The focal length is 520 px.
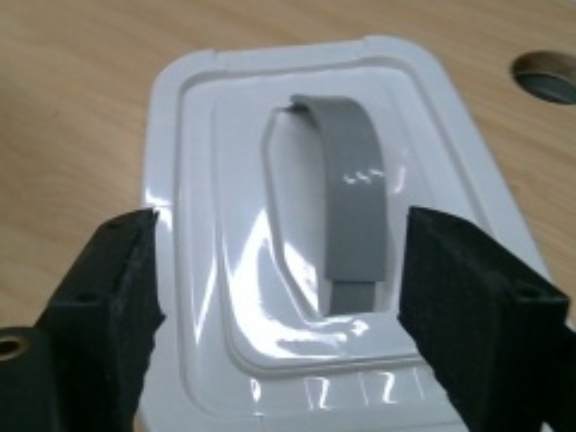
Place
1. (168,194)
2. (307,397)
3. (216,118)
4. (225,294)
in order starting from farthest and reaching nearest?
(216,118), (168,194), (225,294), (307,397)

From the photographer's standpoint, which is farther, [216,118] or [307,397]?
[216,118]

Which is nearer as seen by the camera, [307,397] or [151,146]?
[307,397]

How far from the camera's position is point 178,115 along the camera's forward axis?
0.917 feet

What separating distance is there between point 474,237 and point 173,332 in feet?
0.470

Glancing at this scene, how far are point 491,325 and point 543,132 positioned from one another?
0.248 meters

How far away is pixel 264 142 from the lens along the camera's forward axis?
0.269 m

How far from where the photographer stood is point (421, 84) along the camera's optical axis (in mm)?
297

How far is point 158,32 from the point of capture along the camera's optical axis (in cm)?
34.1

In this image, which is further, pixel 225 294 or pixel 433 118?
pixel 433 118

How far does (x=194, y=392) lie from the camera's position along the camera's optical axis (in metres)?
0.190

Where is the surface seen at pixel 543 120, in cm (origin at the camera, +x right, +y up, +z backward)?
(13.8, 5.2, -29.6)

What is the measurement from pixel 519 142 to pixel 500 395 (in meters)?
0.237

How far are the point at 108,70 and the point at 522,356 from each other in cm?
30.4

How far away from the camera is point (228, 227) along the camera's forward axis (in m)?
0.236

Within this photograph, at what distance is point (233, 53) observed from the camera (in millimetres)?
316

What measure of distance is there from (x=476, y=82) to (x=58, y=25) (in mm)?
277

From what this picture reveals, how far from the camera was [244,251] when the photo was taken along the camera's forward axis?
0.228m

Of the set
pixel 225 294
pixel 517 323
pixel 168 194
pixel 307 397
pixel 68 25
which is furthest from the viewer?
pixel 68 25

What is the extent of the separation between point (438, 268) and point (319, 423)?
12.4 centimetres

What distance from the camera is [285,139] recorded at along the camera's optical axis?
27.0 centimetres

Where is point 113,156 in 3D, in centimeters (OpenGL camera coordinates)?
(-9.4, 3.2, -27.2)

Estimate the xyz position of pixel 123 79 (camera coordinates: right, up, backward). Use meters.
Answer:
(-0.102, 0.084, -0.311)
